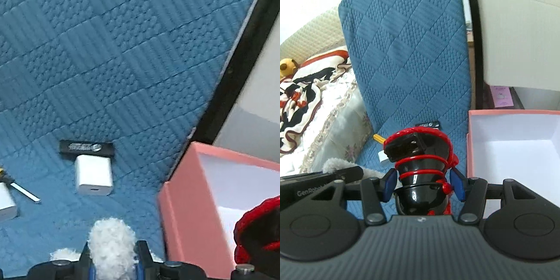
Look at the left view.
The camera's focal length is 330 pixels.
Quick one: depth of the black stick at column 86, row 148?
52.4 centimeters.
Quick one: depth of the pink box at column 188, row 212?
44.9 centimeters.
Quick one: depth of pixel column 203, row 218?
41.0 centimeters.
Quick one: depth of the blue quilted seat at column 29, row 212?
44.0 centimeters.
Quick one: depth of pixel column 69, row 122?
51.2 centimeters.
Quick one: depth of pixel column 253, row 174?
55.0 centimeters.
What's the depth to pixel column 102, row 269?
12.2 centimeters.
